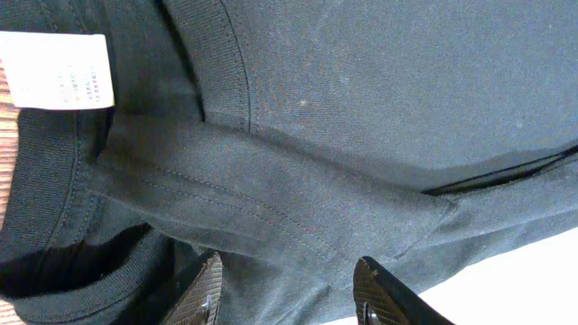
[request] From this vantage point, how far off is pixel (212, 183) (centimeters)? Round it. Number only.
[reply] 13
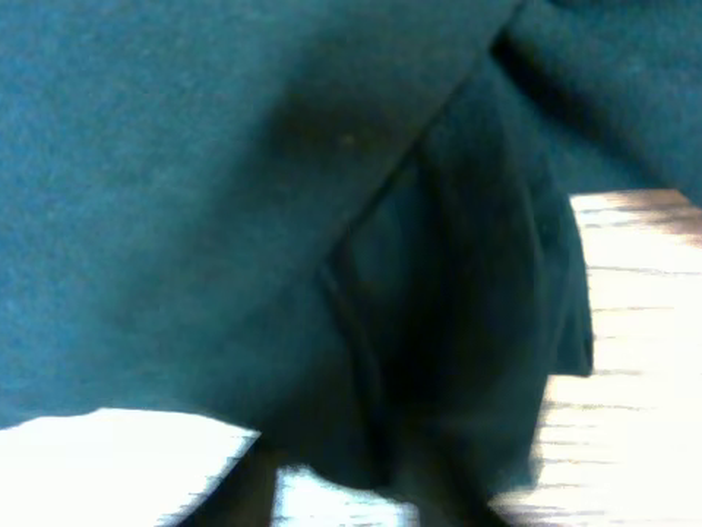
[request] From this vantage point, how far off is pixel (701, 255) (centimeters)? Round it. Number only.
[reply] 11
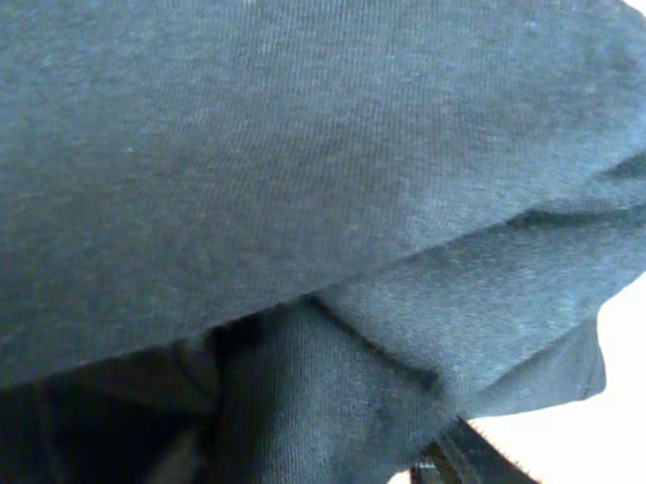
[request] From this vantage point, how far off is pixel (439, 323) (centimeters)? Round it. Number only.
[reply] 8
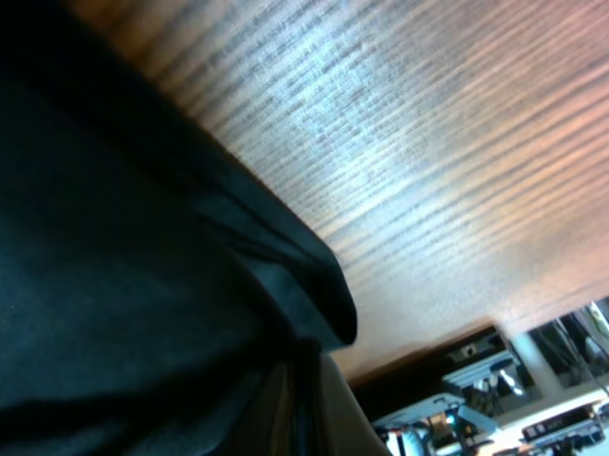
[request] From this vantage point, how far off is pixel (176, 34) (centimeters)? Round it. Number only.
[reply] 8
